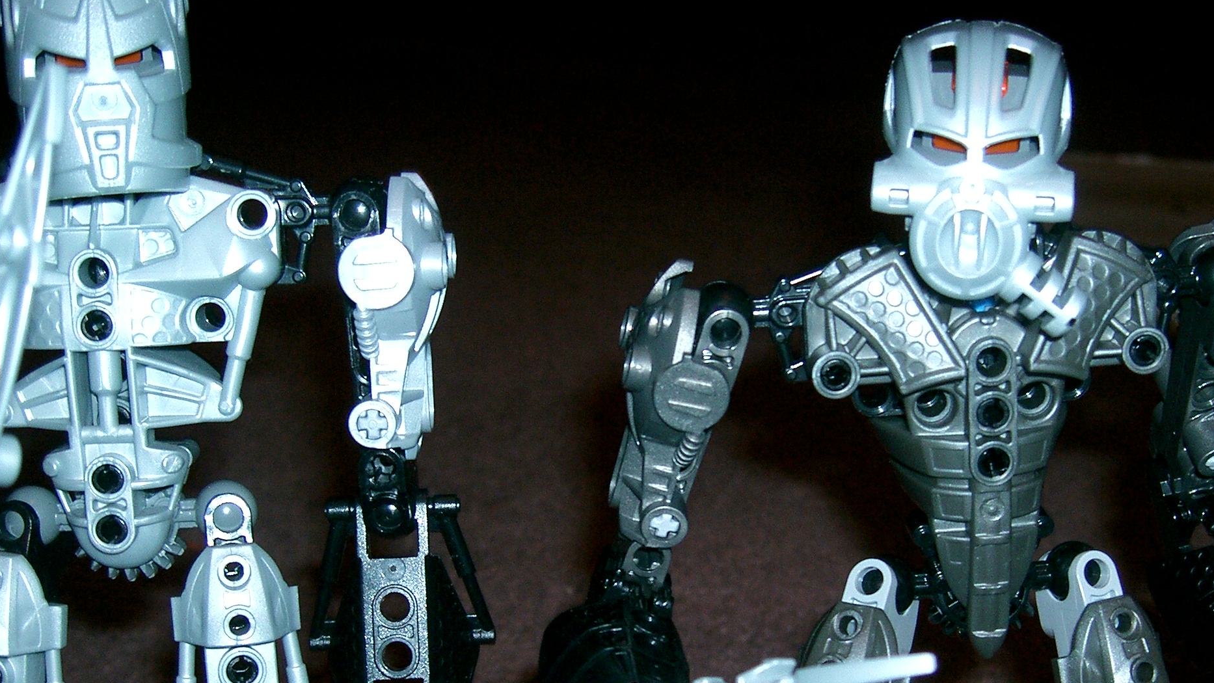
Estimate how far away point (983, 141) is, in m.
0.239
